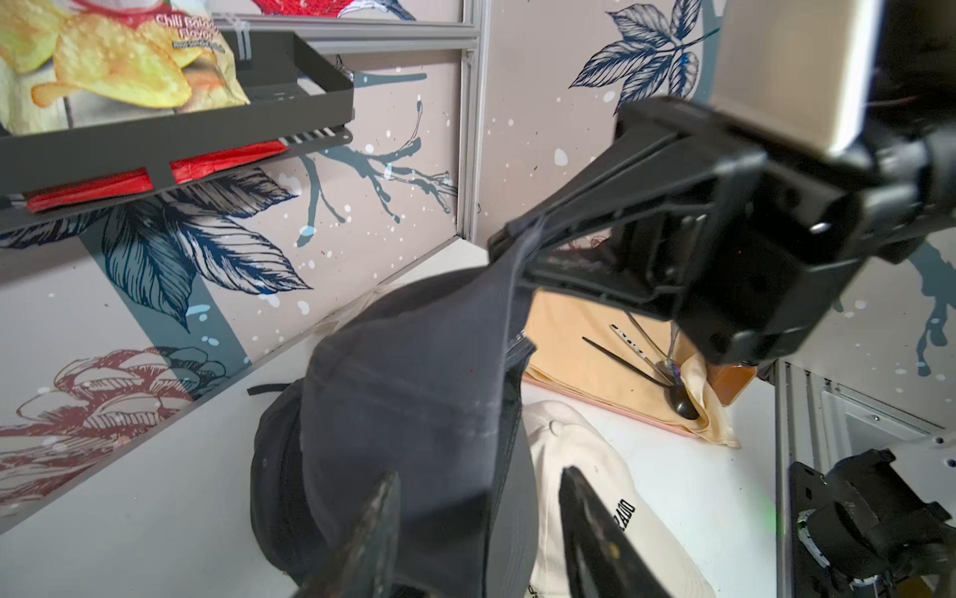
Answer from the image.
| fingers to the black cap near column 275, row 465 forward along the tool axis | 16 cm |
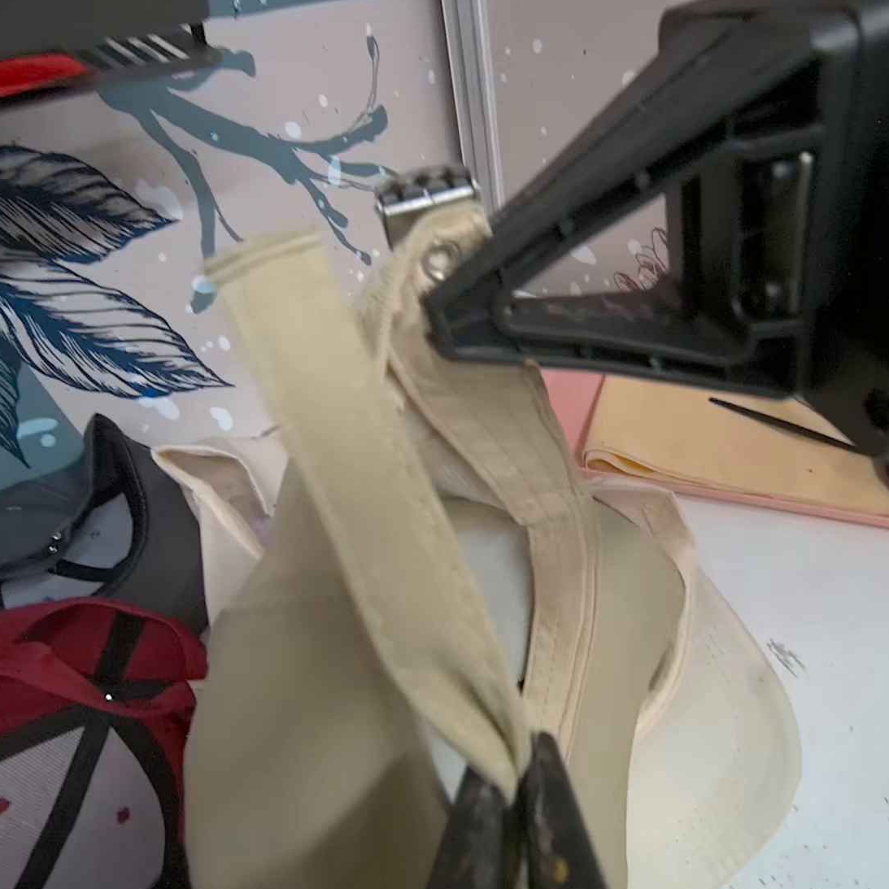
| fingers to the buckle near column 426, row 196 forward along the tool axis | 5 cm |
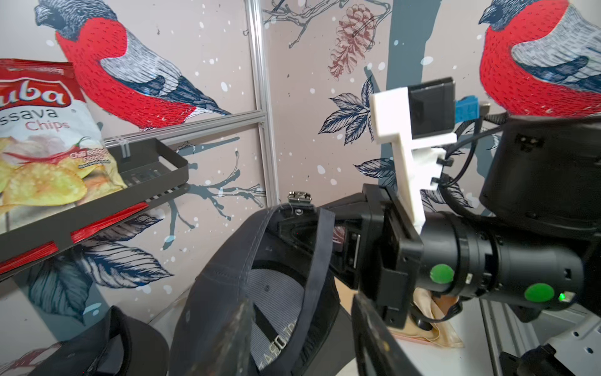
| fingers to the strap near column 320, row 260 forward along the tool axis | 5 cm |
